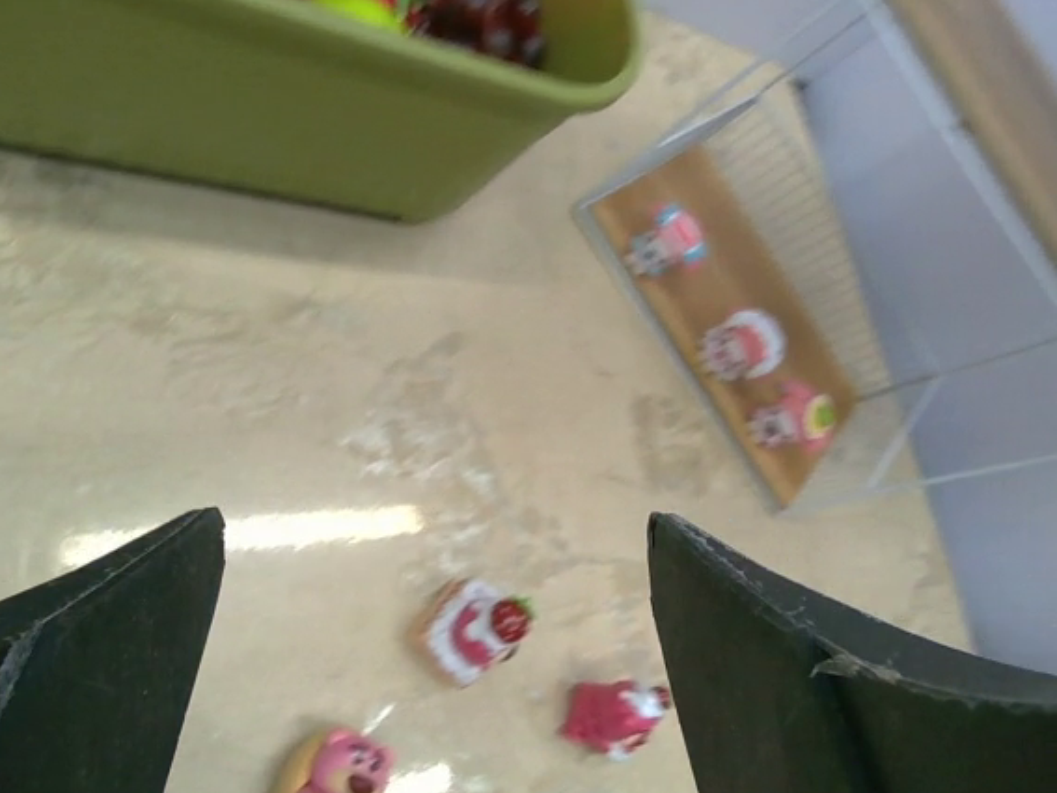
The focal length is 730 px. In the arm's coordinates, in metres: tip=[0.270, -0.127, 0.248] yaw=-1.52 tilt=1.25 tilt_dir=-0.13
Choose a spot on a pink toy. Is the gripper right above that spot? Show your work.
Pink toy: pixel (612, 721)
Spot straight below the gripper: (200, 617)
Gap right in the picture: about 0.220 m
Gap up in the picture: about -0.049 m
Picture right, in the arm's axes = (cos(yaw), sin(yaw)) = (cos(-1.52), sin(-1.52)) = (0.051, -0.999)
Picture up, in the arm's axes = (-sin(yaw), cos(yaw)) = (0.999, 0.051)
Move = gap right * picture right + gap up * picture up = 0.220 * (0.051, -0.999) + (-0.049) * (0.999, 0.051) = (-0.038, -0.222) m
Goal = tip + move = (0.270, -0.127) + (-0.038, -0.222) = (0.232, -0.349) m
Distance to move = sqrt((-0.038)^2 + (-0.222)^2) = 0.225 m
Lined up (within 0.02 m)? 0.225 >= 0.02, so no
